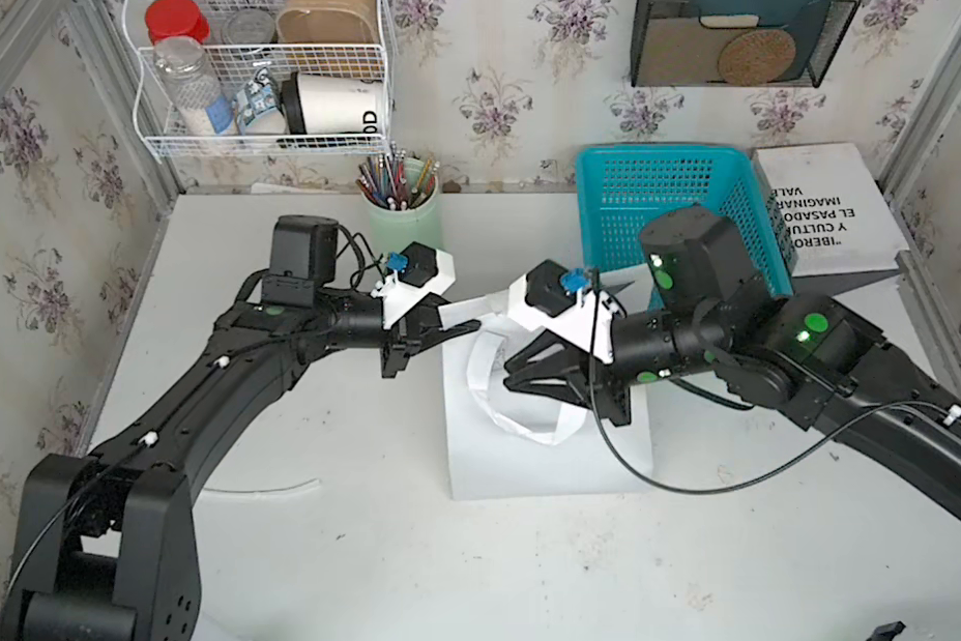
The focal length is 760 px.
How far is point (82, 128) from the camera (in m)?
1.040
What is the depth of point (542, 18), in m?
1.063
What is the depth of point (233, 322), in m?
0.636
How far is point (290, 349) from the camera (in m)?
0.629
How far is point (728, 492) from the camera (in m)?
0.473
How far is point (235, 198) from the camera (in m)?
1.241
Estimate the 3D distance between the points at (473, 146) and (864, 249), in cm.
59.8
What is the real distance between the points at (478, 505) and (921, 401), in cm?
55.7
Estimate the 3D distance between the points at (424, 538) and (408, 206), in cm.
41.3
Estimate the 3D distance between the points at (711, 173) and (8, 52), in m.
0.927
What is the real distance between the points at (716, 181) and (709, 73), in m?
0.206
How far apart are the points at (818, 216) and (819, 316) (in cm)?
62.4
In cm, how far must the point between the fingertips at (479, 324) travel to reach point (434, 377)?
7.4
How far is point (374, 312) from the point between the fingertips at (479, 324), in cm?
11.9
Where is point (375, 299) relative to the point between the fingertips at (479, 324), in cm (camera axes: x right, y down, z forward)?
-9.8, -3.0, -6.4
